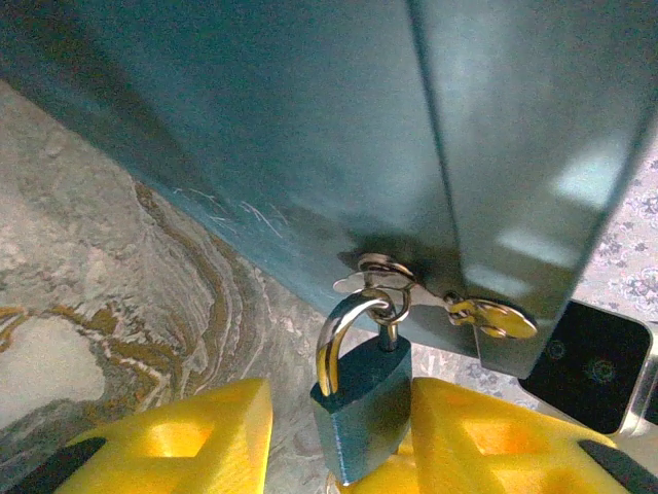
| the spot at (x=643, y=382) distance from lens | 0.12 meters |
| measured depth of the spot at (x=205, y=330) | 0.10 meters |
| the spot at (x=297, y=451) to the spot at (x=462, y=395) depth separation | 0.08 meters |
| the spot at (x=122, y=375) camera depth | 0.08 meters |
